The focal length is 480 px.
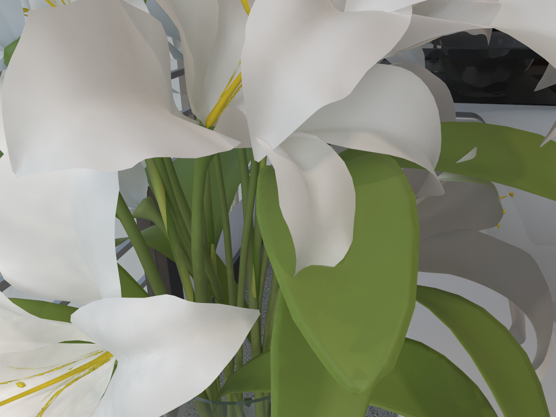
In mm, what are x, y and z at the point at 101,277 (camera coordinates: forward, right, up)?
(198, -72, -30)

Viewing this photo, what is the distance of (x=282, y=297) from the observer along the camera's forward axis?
225mm

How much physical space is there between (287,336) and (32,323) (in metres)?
0.13

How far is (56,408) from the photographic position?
0.24 meters

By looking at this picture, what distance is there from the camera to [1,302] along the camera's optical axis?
21cm

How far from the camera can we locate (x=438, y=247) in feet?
1.05

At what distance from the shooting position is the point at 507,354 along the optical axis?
255 millimetres

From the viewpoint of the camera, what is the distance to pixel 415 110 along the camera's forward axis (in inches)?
8.2

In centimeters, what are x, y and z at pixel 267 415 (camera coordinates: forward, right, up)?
(34, -1, -15)

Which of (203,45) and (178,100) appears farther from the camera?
(178,100)

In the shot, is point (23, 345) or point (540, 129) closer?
point (23, 345)

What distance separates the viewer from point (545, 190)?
0.23 metres

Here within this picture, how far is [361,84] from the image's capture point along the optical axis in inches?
8.2

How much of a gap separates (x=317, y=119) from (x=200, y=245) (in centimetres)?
11

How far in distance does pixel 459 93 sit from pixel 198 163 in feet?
11.4

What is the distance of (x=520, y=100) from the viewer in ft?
10.7

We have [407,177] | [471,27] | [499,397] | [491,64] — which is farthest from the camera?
[491,64]

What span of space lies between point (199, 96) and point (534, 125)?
2182mm

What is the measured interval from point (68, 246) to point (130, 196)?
20cm

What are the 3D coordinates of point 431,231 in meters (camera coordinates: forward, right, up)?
(0.32, 0.10, -0.02)

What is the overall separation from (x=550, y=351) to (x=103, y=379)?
0.26 meters

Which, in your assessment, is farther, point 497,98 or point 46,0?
point 497,98

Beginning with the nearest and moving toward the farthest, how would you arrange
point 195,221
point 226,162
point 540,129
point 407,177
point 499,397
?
point 499,397
point 195,221
point 407,177
point 226,162
point 540,129
